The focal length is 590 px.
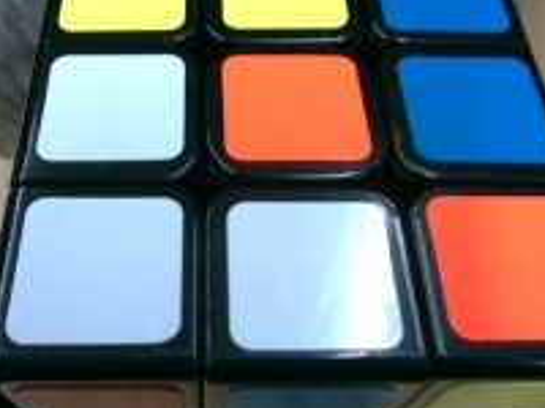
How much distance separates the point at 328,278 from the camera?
66 millimetres

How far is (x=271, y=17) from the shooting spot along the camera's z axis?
0.085 meters

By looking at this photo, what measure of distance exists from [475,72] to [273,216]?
0.114 feet

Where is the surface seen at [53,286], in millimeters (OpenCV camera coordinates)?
(-24, 9, 63)

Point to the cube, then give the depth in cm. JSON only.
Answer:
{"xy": [295, 156], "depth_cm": 7.4}

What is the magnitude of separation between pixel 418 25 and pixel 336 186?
2.8 cm

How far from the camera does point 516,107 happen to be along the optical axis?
0.079 meters

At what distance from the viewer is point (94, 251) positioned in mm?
65

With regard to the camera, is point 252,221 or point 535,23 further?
point 535,23

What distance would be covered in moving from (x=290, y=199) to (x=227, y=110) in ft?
0.050

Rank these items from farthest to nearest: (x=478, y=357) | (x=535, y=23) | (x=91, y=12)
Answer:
(x=535, y=23) > (x=91, y=12) > (x=478, y=357)

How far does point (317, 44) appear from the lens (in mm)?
83

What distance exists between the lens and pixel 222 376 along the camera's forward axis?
6.1cm

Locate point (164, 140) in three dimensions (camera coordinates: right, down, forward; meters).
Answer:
(-0.014, -0.008, 0.073)

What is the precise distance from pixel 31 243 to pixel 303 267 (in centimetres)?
3.1

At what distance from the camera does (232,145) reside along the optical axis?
0.074m

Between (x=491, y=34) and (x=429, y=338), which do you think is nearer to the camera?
(x=429, y=338)

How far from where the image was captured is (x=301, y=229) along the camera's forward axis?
0.225 feet
